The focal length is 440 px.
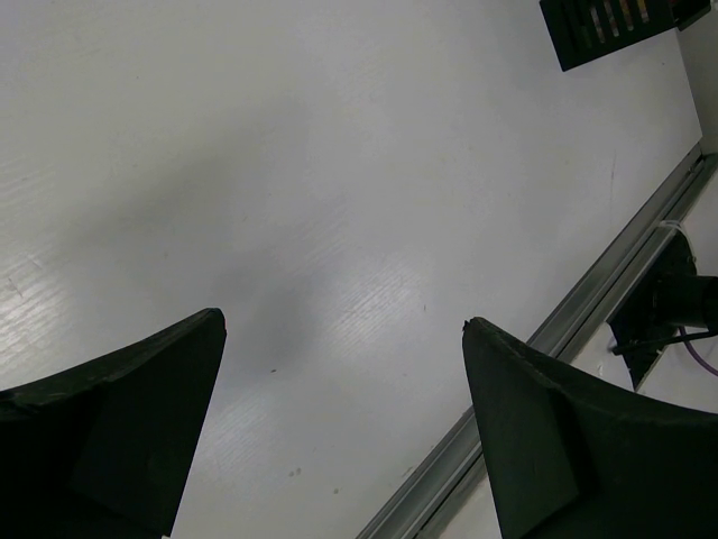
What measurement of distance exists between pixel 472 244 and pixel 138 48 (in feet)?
0.97

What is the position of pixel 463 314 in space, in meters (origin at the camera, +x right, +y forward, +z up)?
(0.095, 0.400, -0.038)

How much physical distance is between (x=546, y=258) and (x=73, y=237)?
1.361ft

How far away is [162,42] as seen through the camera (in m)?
0.27

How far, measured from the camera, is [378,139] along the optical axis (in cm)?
34.9

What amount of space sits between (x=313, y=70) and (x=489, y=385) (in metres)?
0.28

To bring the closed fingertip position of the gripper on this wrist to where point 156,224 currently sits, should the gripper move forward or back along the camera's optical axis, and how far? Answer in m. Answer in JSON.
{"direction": "forward", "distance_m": 0.119}

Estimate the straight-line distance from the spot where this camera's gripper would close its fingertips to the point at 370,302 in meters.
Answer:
0.20

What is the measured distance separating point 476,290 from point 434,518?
0.683ft

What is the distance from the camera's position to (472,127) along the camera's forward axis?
39.9 cm

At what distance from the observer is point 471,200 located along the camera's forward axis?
0.40m

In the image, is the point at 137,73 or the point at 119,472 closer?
the point at 119,472

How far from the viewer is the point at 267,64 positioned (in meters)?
0.30

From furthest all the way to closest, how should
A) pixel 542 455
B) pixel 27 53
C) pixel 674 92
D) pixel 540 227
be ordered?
1. pixel 674 92
2. pixel 540 227
3. pixel 27 53
4. pixel 542 455

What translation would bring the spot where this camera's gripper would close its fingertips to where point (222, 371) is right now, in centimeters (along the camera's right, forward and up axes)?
(-8.4, 14.2, -4.8)

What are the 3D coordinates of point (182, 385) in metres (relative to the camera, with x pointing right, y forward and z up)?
(-0.047, 0.117, -0.030)

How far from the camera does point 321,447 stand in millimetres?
331

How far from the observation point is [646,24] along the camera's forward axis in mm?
384

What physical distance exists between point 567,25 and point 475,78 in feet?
0.41

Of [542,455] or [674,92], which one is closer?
[542,455]

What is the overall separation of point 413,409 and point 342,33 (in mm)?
305

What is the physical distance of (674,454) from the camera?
4.9cm

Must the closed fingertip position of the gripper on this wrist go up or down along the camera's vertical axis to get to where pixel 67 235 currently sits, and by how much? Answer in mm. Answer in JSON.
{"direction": "up", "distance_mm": 38}

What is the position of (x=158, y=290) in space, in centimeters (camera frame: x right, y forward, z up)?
(-12.3, 27.1, -1.0)

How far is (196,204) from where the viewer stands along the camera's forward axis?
0.921 feet

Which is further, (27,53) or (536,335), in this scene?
(536,335)

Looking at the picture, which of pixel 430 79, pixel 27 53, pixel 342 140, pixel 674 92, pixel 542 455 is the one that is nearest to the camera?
pixel 542 455
